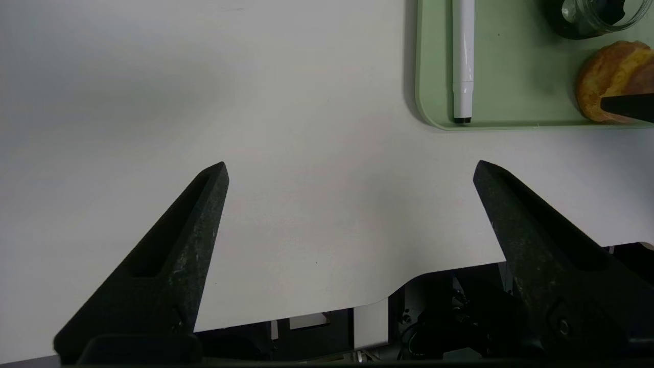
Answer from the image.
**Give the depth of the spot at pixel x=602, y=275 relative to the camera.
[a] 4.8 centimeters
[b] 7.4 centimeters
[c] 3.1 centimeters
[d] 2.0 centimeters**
b

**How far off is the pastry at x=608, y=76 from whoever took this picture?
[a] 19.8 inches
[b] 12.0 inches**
b

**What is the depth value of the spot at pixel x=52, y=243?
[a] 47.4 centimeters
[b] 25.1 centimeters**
b

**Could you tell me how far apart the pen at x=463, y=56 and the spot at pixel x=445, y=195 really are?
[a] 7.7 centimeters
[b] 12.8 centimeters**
b

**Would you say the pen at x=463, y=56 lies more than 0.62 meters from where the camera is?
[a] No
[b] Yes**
a

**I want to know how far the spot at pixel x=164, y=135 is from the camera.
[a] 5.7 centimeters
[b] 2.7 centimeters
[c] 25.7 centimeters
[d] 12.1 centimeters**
c

